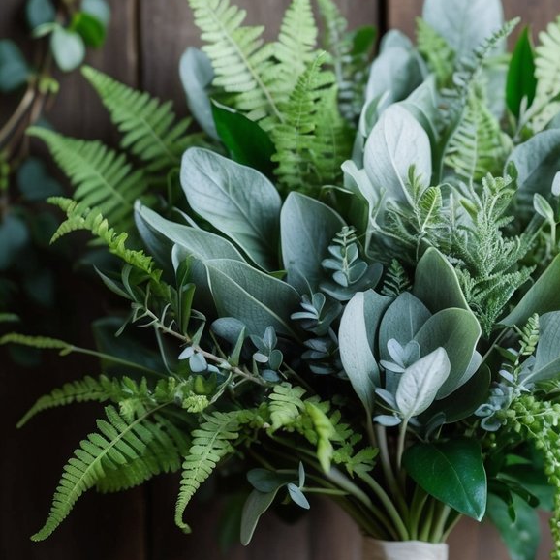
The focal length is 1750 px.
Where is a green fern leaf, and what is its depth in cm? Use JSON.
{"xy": [116, 459], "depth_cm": 100.0}
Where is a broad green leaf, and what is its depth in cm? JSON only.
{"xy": [233, 202], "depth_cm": 103.9}
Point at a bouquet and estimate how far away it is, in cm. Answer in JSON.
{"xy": [417, 328], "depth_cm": 99.5}
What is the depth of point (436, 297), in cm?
99.6
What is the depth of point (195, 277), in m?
1.009
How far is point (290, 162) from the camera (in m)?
1.043
